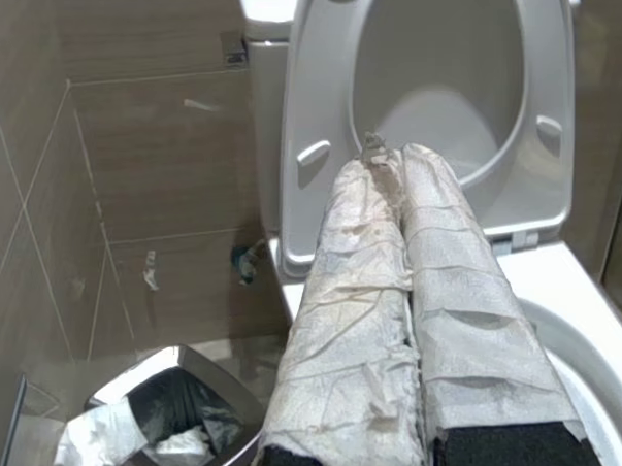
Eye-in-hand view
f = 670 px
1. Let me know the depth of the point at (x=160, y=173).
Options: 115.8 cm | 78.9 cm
115.8 cm
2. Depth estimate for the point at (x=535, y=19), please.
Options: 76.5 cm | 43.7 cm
76.5 cm
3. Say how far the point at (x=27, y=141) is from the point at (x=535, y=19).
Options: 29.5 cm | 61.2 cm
61.2 cm
